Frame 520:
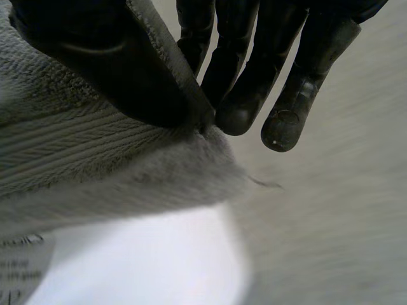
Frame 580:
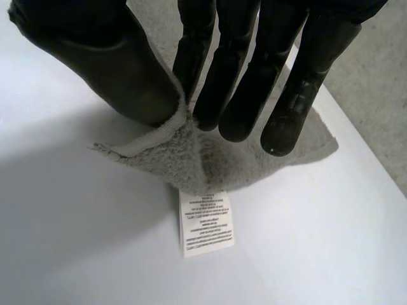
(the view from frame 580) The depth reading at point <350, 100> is fifty-nine centimetres.
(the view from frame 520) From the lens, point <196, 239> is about fifty-eight centimetres away.
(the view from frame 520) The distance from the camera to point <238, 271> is sixty-six centimetres.
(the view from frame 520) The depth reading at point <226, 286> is sixty-two centimetres.
